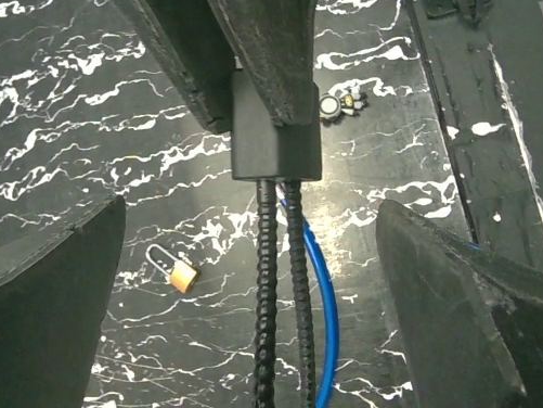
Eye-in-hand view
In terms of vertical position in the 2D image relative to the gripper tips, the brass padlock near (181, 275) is further down.
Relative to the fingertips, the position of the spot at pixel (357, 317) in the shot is lower.
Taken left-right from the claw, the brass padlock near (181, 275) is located 8.4 centimetres to the left.
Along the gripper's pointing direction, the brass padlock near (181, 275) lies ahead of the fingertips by 15.9 centimetres.
